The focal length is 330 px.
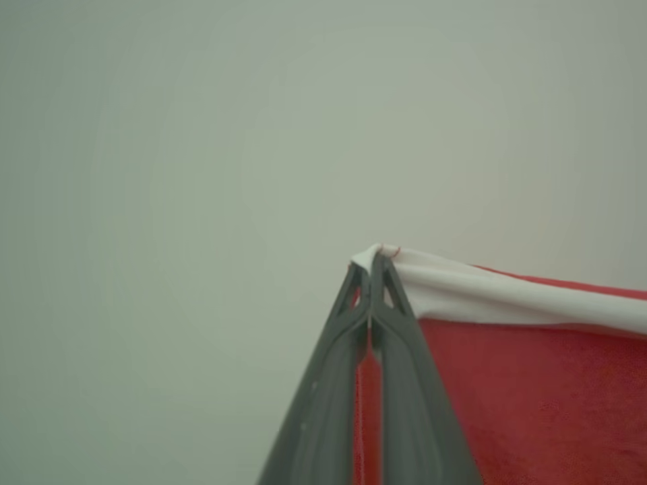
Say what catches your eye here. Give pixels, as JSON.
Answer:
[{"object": "broad white band", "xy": [608, 314]}, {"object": "plain pale wall", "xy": [203, 169]}]

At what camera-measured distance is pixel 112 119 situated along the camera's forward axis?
0.944 ft

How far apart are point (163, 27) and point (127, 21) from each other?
28 mm

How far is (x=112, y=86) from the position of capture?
28.7cm

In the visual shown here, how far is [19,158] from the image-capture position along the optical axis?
0.290 metres

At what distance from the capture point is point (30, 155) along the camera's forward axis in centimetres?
29.1

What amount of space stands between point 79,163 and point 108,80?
73 millimetres

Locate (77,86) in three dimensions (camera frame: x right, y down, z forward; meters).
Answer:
(-0.205, -0.130, 0.288)

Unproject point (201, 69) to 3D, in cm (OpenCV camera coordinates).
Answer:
(-10.3, -14.8, 28.8)

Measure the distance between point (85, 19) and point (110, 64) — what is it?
0.046 meters

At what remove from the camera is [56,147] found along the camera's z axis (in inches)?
11.34

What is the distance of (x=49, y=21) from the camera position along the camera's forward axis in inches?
11.30

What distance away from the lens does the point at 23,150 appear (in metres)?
0.290

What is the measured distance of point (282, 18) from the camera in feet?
0.923
